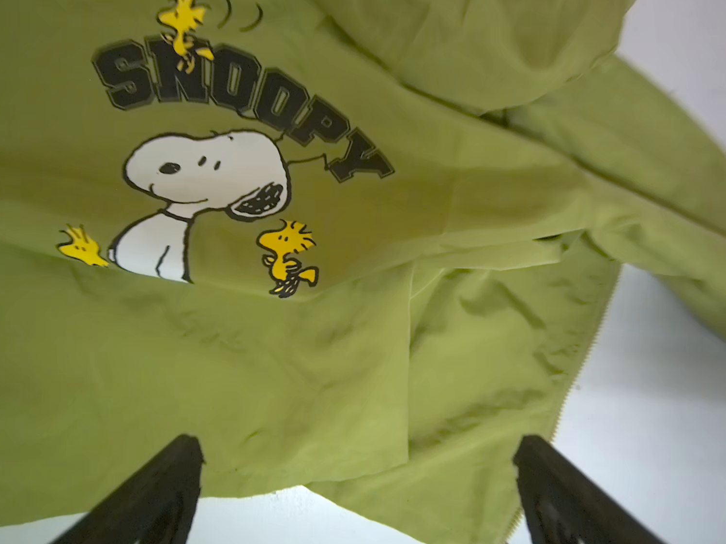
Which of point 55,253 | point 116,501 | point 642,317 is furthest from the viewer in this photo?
point 642,317

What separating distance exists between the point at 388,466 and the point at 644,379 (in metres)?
0.247

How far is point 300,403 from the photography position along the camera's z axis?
23.4 centimetres

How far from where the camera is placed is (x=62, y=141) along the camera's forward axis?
21.9cm

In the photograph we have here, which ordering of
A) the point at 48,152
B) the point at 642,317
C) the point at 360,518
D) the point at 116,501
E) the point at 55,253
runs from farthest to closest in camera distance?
1. the point at 642,317
2. the point at 360,518
3. the point at 48,152
4. the point at 55,253
5. the point at 116,501

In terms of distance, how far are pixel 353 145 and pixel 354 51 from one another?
0.061m

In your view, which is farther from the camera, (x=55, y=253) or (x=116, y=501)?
(x=55, y=253)

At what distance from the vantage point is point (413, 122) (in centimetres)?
23.4

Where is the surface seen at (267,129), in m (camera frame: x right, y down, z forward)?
(-0.071, -0.099, 0.241)

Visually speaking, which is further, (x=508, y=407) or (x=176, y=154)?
(x=508, y=407)

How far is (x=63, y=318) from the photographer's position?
0.226m

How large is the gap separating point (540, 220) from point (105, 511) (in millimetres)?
227

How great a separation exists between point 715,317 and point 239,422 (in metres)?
0.407

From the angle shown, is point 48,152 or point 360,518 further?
point 360,518

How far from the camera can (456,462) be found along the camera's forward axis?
26.8cm

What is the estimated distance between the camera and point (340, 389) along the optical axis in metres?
0.229

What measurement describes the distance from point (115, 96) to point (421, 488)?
36.1 centimetres

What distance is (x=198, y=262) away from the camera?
19.6 cm

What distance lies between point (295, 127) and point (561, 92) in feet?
0.620

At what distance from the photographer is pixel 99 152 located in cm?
22.1

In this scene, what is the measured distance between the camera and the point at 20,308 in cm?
22.1

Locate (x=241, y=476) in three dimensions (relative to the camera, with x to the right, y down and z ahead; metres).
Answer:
(-0.089, 0.141, 0.238)

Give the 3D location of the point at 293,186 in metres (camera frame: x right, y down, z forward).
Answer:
(-0.050, -0.058, 0.234)
